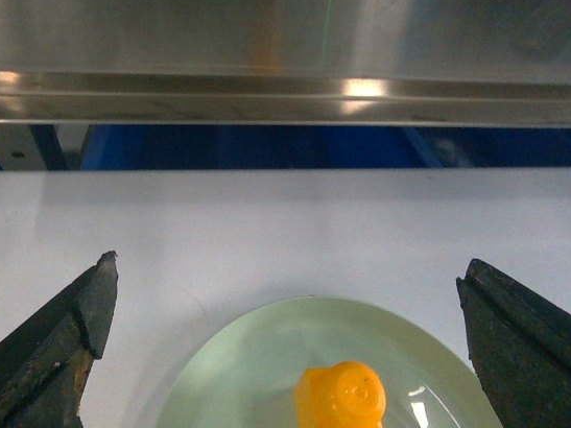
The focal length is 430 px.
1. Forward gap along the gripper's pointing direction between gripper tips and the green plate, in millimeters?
58
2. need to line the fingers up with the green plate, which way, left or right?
left
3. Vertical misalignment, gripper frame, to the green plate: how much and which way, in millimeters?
123 down
